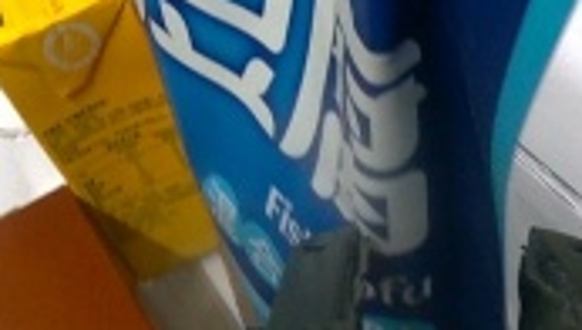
Which object has the greater depth, the point at (183,159) or the point at (21,106)? Answer in a sentence.
The point at (183,159) is further.

Kindly provide the distance between the point at (556,173) and the point at (183,159). (Unit: inches) Tell me briefly.
Looks like 5 inches.

How much distance separates the camera from the point at (274,210)? (Unit: inches) Tell me briefly.
Close to 6 inches.

Is the distance from the camera to the point at (55,79) greater than the distance to the point at (55,183)? Yes or no?
No.

